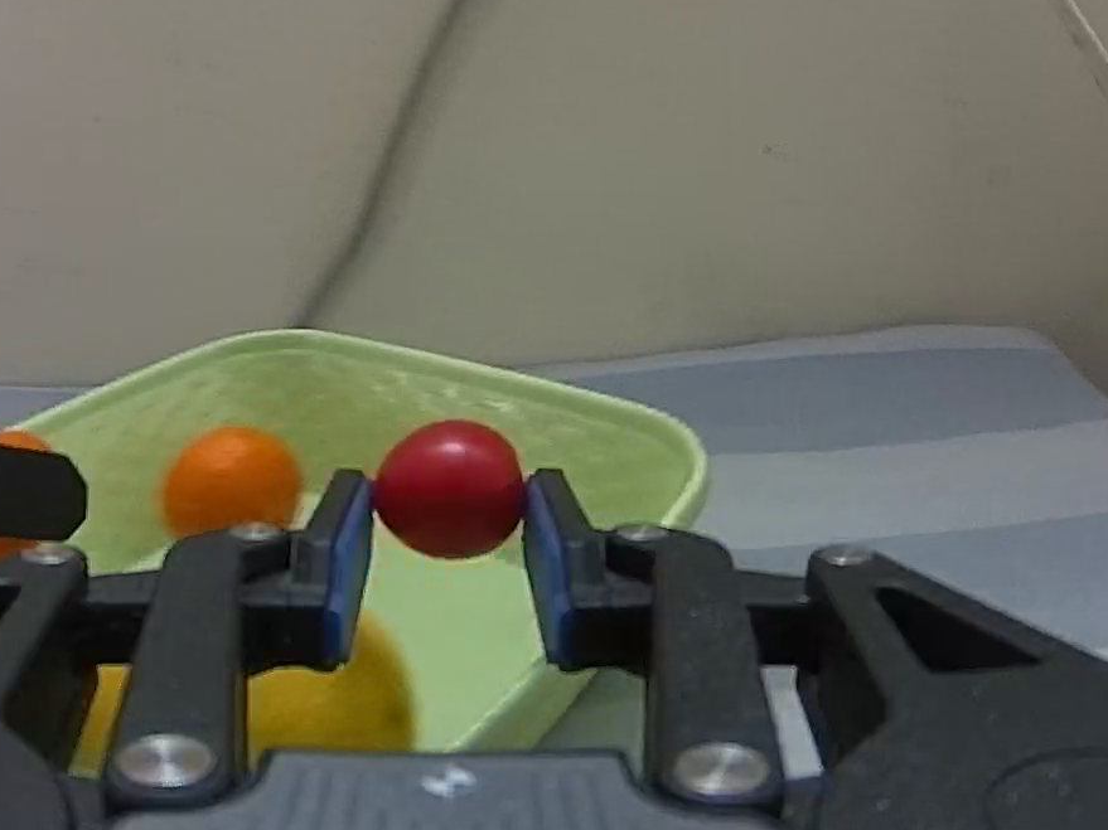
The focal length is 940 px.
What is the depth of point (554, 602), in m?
0.10
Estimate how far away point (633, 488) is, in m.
0.23
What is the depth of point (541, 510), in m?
0.12
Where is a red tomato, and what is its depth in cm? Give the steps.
Position in the image: (449, 488)
Endpoints: (448, 420), (448, 559)
Apparent size = 559 − 420 = 139 px
Physical size ≈ 2.2 cm
Distance from the camera = focal length × physical size / apparent size = 940 × 2.2 / 139 = 14.9 cm
